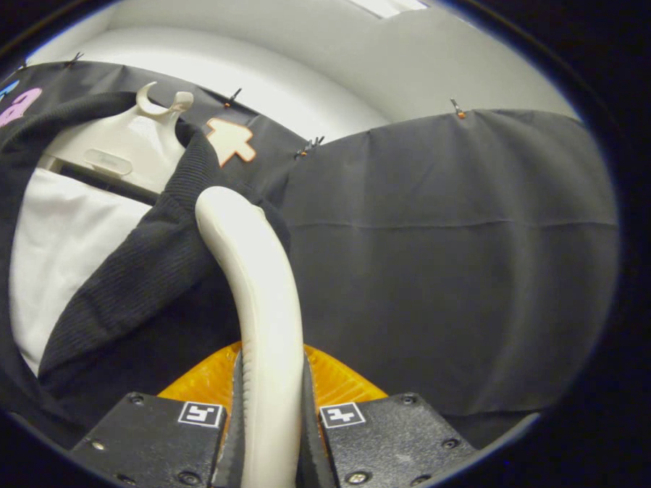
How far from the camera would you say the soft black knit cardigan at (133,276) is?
About 9.3 cm
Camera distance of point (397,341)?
About 33.6 cm
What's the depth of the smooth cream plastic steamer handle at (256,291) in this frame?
About 10.9 cm
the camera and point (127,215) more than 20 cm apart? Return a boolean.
False
